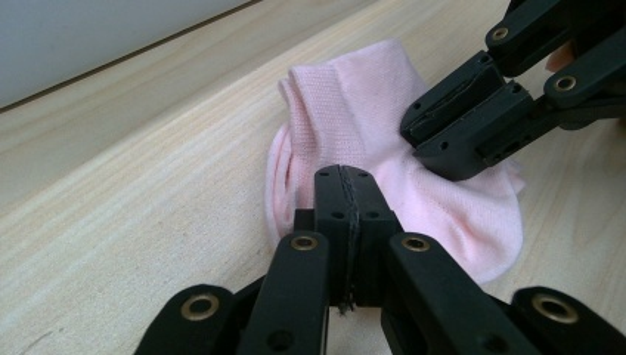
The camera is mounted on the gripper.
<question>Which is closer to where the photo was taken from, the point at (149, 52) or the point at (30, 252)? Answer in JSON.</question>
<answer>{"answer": "point at (30, 252)"}</answer>
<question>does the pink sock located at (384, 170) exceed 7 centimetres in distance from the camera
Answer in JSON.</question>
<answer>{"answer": true}</answer>
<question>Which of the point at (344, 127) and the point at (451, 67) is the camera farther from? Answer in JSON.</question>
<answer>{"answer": "point at (451, 67)"}</answer>
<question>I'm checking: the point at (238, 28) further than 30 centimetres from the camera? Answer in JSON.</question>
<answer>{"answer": false}</answer>
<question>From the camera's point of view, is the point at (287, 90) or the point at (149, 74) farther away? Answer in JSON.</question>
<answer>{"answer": "point at (149, 74)"}</answer>
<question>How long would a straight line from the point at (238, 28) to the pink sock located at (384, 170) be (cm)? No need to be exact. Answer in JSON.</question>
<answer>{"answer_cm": 12}</answer>
